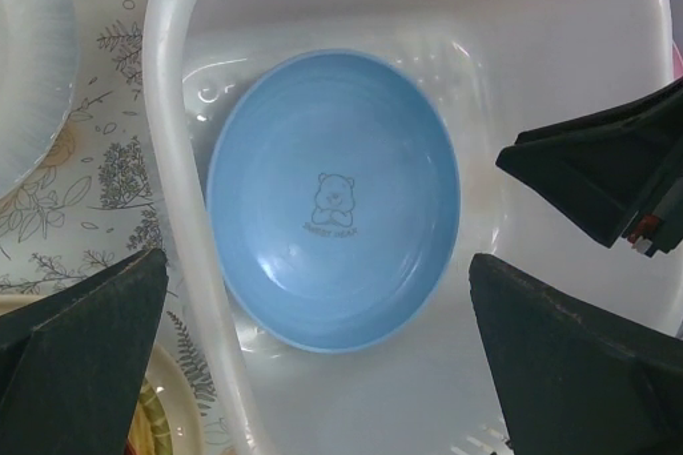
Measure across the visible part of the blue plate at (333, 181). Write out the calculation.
Real size ~ 19.8 cm
Edge pixels: (302, 56), (368, 344)
Size in pixels = sqrt((368 - 302)**2 + (344 - 56)**2) = 295 px
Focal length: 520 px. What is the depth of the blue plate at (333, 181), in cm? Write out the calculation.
Depth = focal length * real size / size in pixels = 520 * 19.8 / 295 = 34.9 cm
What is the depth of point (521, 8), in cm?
38.4
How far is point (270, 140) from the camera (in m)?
0.34
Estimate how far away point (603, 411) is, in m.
0.08
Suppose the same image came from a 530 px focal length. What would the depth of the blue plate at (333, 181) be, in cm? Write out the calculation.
Depth = focal length * real size / size in pixels = 530 * 19.8 / 295 = 35.6 cm
